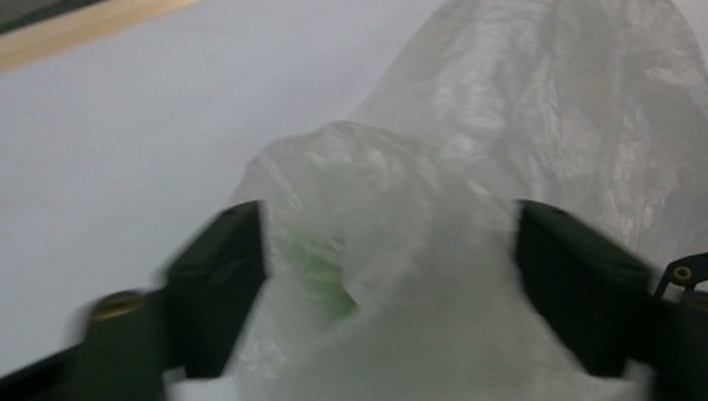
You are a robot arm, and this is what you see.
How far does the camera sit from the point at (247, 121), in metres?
That's 0.27 m.

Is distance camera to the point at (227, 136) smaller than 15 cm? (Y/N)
N

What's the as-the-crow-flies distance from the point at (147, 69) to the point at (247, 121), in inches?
About 4 in apart.

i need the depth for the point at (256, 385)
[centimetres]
About 20 cm.

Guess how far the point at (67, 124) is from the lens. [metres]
Looks like 0.25 m.

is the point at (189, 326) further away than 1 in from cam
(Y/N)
Y

